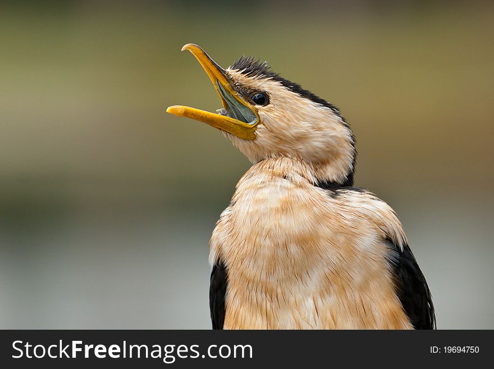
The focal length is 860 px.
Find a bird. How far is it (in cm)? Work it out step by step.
Location: (301, 217)
Opposite edges: (193, 44), (357, 327)
Span in the image = sqrt((357 - 193)**2 + (327 - 44)**2) = 327 px
Actual span ~ 13.8 cm
Depth = focal length * actual span / span in the image = 860 * 13.8 / 327 = 36.3 cm
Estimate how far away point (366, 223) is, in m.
0.36
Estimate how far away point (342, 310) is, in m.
0.35
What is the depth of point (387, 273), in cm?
36.9
